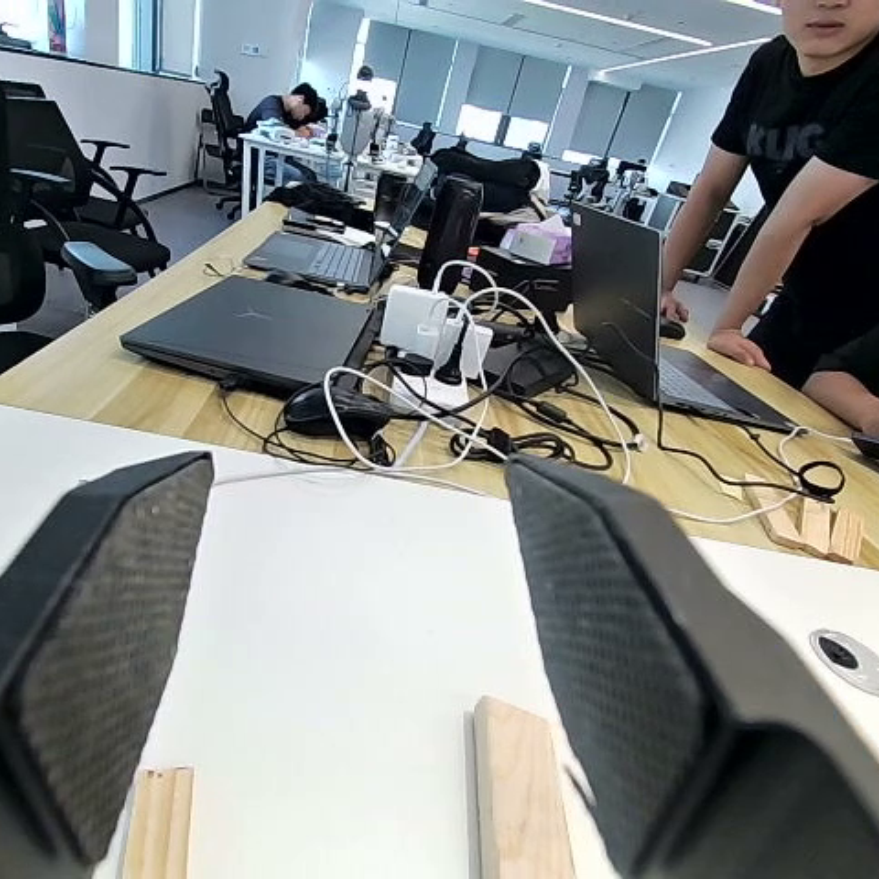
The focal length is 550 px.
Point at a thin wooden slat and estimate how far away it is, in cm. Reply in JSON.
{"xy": [520, 806], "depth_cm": 24.8}
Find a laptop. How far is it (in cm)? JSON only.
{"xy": [643, 367], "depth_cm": 80.8}
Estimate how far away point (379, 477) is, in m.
0.493
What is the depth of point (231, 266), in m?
0.984
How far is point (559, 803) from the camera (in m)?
0.253
